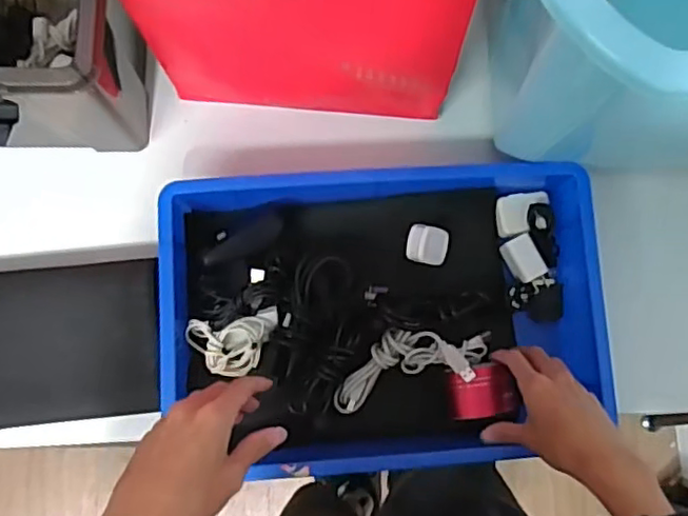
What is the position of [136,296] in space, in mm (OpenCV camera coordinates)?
(-208, 39, 661)

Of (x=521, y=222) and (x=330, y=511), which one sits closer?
(x=521, y=222)

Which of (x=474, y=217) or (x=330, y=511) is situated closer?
(x=474, y=217)

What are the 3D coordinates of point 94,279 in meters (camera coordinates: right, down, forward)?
(-0.253, 0.022, 0.672)

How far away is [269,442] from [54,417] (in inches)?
11.55

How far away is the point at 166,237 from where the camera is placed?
0.65 m

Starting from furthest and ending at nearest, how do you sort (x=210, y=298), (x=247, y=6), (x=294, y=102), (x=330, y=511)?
(x=330, y=511), (x=294, y=102), (x=210, y=298), (x=247, y=6)

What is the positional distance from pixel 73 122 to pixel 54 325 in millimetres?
209

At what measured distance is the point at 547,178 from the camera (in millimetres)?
697

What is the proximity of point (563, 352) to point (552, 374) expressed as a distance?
0.397ft

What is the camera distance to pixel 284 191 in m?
0.66

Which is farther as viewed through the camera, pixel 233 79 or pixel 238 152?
pixel 238 152

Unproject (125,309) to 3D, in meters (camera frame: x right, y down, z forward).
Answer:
(-0.218, 0.051, 0.661)

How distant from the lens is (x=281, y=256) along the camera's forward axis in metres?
0.65

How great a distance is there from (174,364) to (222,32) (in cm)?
31.8

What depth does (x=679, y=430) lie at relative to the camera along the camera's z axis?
1.39 meters

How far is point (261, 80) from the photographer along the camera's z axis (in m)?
0.68

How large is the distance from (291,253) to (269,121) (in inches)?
7.11

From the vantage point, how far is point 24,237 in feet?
2.58

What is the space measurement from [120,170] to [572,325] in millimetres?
538

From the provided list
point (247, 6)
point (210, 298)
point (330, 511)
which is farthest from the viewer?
point (330, 511)

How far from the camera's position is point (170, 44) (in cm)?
63.9

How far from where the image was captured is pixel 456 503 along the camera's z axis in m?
0.67
